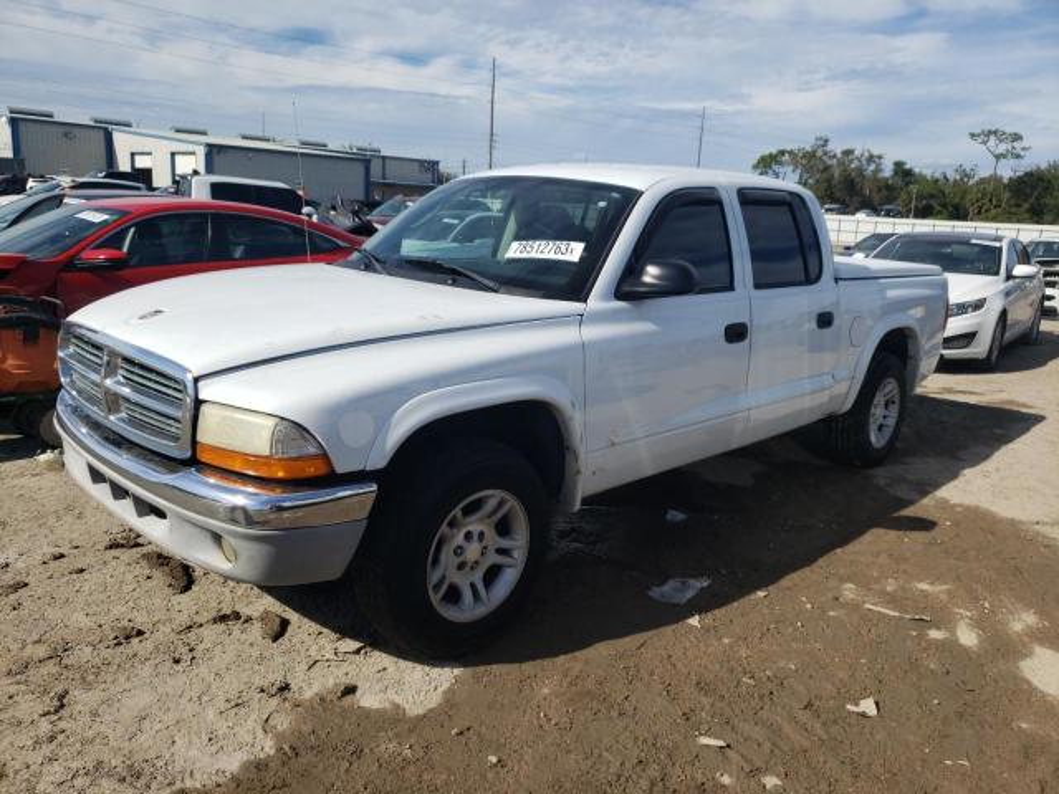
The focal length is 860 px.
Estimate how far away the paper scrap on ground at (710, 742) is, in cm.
293.6
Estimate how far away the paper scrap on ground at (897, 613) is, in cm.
394.3
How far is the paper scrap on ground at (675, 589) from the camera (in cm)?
402.0
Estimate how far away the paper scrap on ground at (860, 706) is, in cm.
319.0
